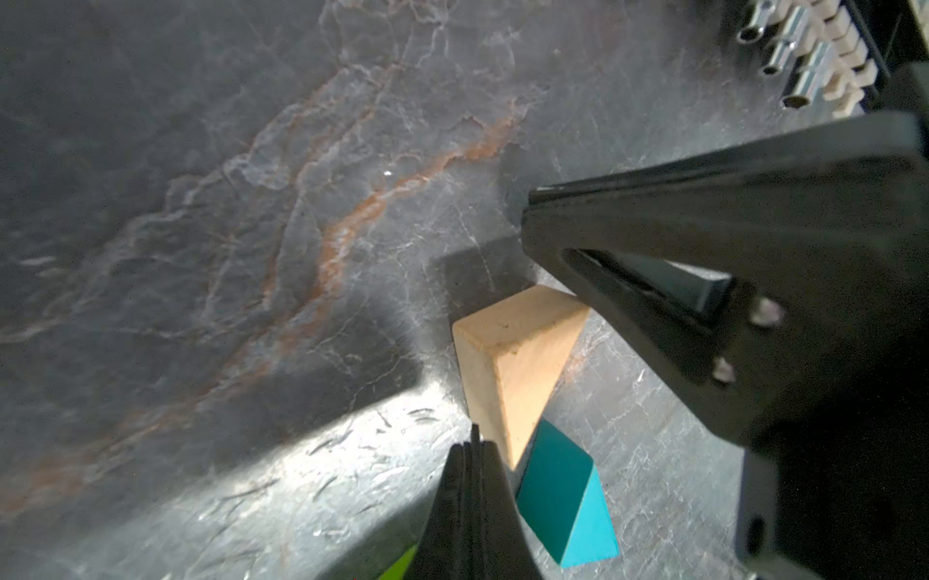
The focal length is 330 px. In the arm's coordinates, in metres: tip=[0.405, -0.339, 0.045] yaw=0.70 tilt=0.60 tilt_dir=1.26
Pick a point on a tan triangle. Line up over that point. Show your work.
Tan triangle: pixel (513, 361)
Where the gripper would land: (431, 417)
Error right in the image ≈ 0.016 m
Error up in the image ≈ 0.027 m
Image right, in the arm's axes = (cos(yaw), sin(yaw)) = (cos(0.70), sin(0.70)) = (0.765, 0.644)
Image up, in the arm's axes = (-sin(yaw), cos(yaw)) = (-0.644, 0.765)
Move = error right × image right + error up × image up = 0.016 × (0.765, 0.644) + 0.027 × (-0.644, 0.765) = (-0.005, 0.031) m
Goal = tip + move = (0.405, -0.339) + (-0.005, 0.031) = (0.400, -0.308) m
Length of the move = √((-0.005)² + 0.031²) = 0.031 m
Lined up already (within 0.02 m)? 0.031 ≥ 0.02, so no
